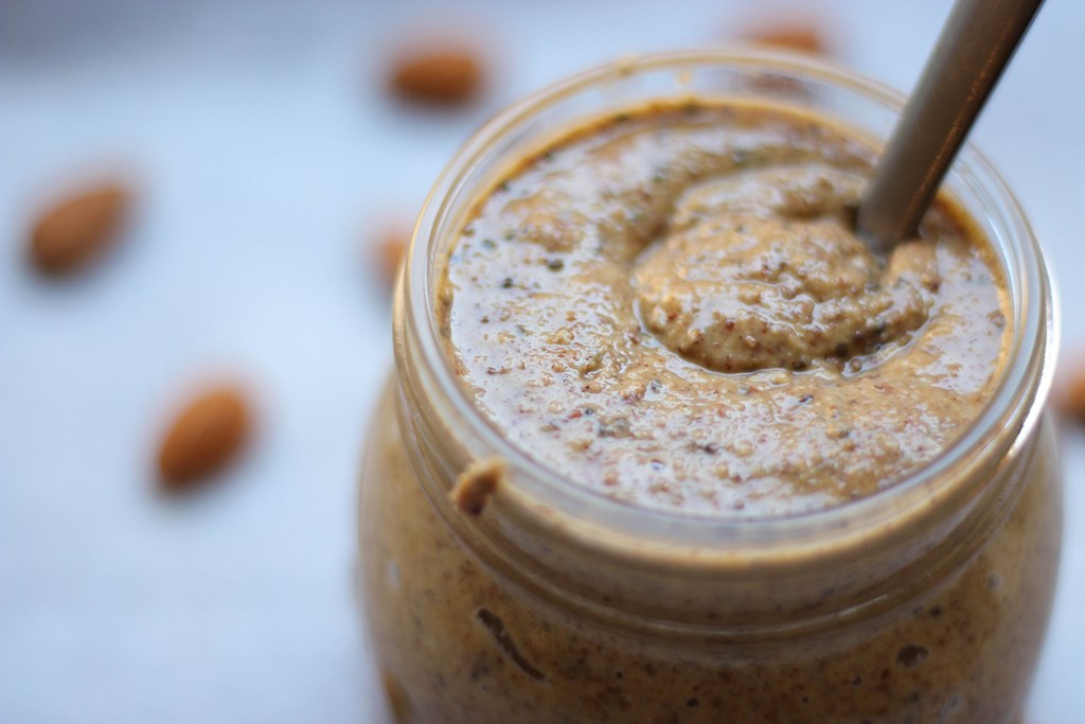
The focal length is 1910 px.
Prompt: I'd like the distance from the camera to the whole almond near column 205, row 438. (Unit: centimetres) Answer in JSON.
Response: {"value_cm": 31.8}

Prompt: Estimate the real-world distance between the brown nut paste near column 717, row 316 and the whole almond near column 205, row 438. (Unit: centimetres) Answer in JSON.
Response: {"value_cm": 13.0}

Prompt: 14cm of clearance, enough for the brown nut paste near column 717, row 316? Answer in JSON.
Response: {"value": true}

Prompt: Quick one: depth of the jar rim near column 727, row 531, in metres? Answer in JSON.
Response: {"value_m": 0.192}

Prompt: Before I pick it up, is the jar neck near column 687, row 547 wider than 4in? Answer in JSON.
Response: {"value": false}

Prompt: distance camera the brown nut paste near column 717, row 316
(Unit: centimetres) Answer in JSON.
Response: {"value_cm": 21.5}

